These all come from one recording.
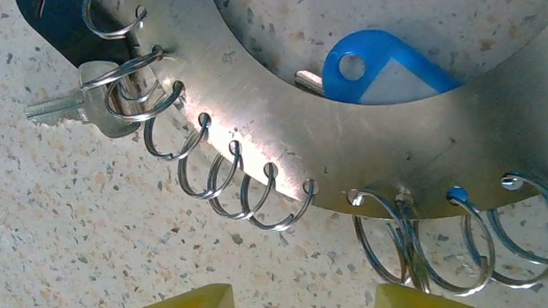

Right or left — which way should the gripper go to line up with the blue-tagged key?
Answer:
right
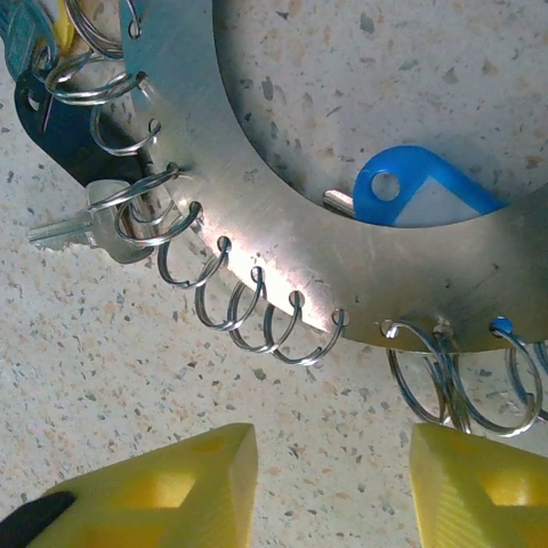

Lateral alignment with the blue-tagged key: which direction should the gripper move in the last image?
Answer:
right
